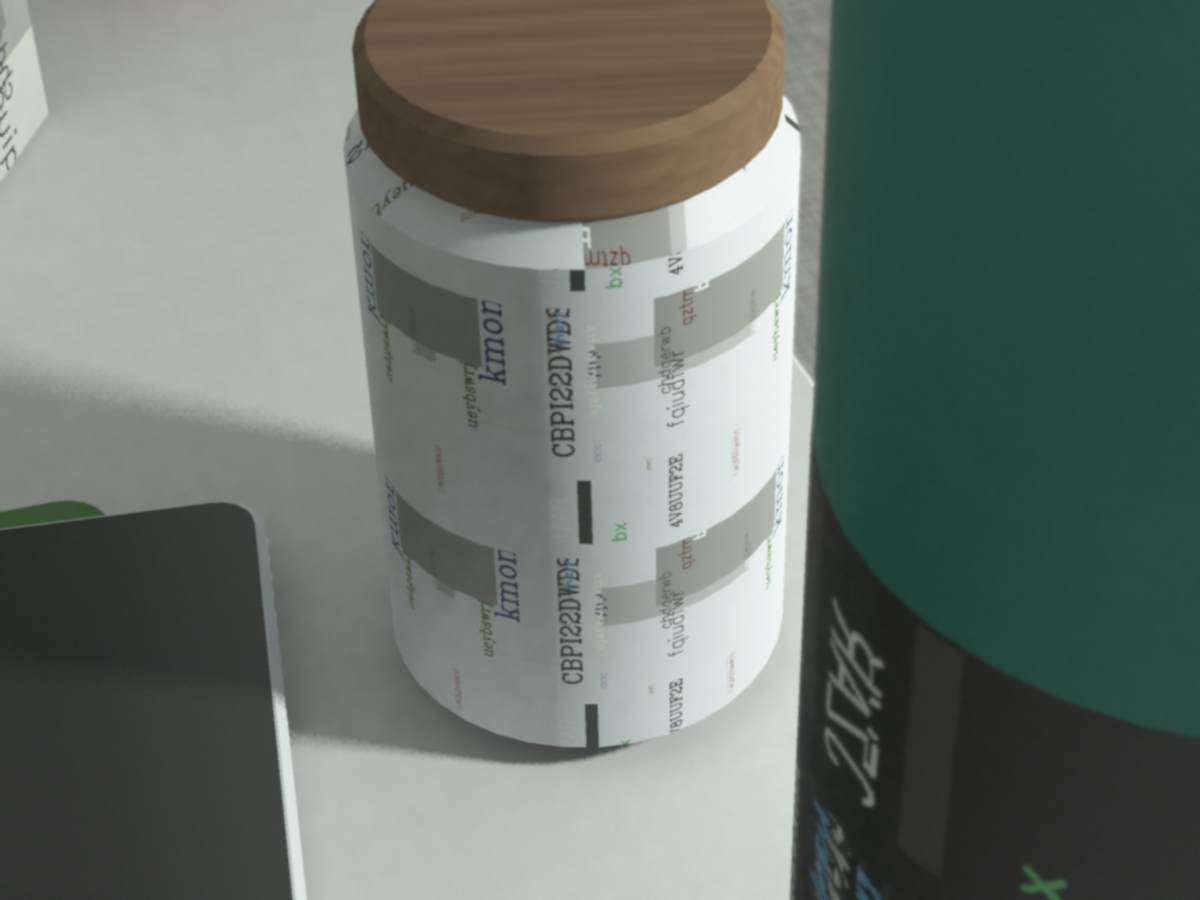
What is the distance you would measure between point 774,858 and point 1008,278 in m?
0.226

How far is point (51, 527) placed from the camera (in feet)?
1.519

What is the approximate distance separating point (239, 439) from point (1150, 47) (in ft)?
1.117

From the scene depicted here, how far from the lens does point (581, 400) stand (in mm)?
373

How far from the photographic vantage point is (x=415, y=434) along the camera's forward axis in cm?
39.2

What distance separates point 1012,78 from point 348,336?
1.135 ft

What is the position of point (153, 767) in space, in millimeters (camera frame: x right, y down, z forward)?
(-76, 54, 415)

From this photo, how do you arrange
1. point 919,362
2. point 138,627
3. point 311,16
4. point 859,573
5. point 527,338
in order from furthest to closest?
point 311,16 > point 138,627 > point 527,338 > point 859,573 > point 919,362

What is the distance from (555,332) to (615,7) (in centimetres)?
5.3

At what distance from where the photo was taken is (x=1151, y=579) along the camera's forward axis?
21.0 centimetres

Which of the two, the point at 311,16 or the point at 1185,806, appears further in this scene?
the point at 311,16

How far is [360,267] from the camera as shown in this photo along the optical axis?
38.6cm

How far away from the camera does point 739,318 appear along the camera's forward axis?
376mm

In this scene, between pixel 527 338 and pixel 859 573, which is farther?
pixel 527 338

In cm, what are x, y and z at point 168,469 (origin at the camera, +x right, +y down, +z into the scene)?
(-8.8, 0.4, 49.2)

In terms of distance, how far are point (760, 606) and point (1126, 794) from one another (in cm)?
19.9

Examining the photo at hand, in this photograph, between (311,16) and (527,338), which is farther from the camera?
(311,16)

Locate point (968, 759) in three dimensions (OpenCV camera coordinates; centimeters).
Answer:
(3.6, 3.0, 23.7)

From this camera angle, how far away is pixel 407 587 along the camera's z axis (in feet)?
1.382

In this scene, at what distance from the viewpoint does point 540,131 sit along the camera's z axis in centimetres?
34.9

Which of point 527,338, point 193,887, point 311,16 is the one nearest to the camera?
point 527,338

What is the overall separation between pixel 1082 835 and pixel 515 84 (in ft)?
0.546

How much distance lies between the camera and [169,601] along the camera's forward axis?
1.465 feet
